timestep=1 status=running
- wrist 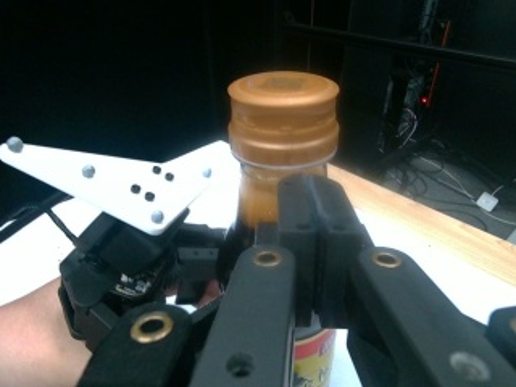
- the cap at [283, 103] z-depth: 11.4 cm
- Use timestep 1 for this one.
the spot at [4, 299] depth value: 35.5 cm
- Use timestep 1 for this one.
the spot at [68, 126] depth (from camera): 83.5 cm
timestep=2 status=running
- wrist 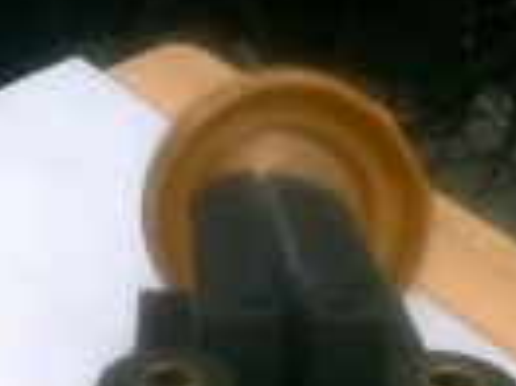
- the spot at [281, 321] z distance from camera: 8.2 cm
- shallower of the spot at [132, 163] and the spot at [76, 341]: the spot at [76, 341]
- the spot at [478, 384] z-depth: 7.1 cm
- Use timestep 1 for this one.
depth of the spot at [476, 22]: 152.3 cm
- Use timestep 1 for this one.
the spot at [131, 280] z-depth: 15.7 cm
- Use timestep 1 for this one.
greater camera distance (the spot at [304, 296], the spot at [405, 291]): the spot at [304, 296]
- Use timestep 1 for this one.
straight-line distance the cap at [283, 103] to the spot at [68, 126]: 85.7 cm
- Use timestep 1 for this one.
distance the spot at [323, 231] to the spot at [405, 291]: 2.4 cm
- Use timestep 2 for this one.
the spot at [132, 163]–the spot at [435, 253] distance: 18.7 cm
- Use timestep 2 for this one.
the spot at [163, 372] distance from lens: 7.0 cm
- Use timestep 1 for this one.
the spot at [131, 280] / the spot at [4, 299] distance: 28.4 cm
